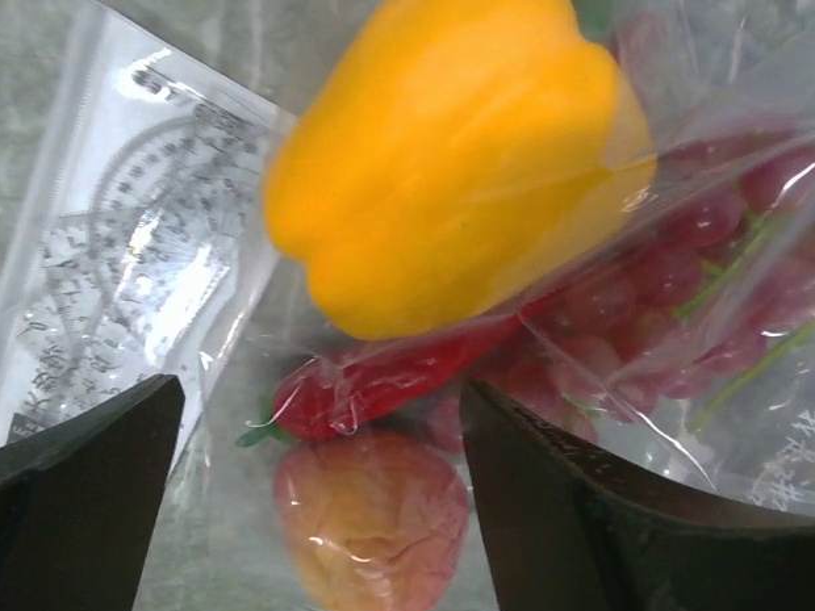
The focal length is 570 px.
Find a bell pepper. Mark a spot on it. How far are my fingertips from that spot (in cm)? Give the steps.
Where the fingertips would meet: at (318, 385), depth: about 14.9 cm
Bell pepper: at (460, 167), depth: about 10.4 cm
Forward = object depth - fingertip depth = 10.4 - 14.9 = -4.5 cm
Right of the fingertips: about 2.8 cm
Down from the fingertips: about -4.5 cm
Straight-line distance = sqrt(forward^2 + right^2 + down^2) = sqrt((-4.5)^2 + 2.8^2 + (-4.5)^2) = 7.0 cm
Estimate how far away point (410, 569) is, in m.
0.17
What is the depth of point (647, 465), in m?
0.21
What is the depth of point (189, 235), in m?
0.18
